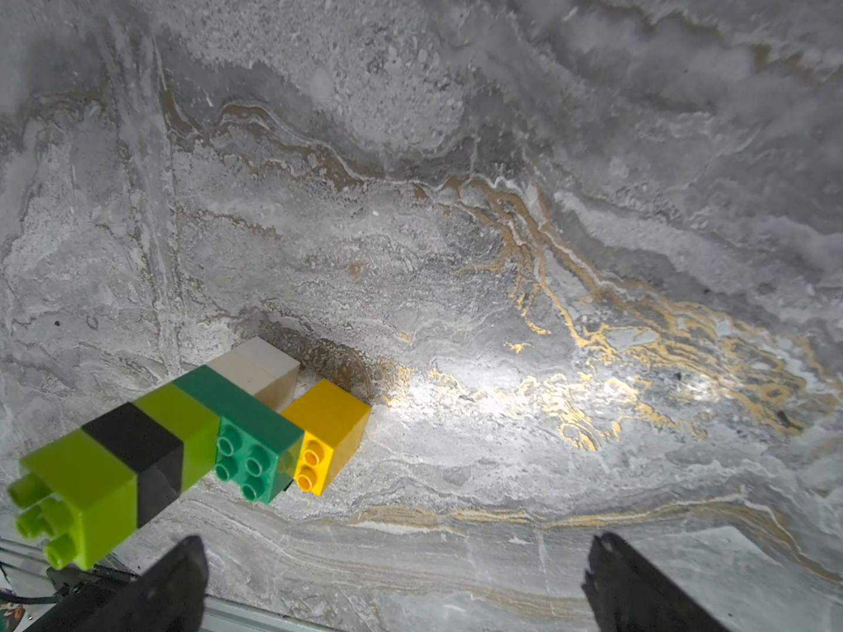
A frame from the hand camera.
### In a mirrored, selfie-style preview of this shot, which way from the yellow brick at (330, 414) is the black lego brick at (138, 441): left or right?
right

### When packing items in order from the camera's right side to its left side, would the gripper be packed after the black lego brick at (138, 441)?
no

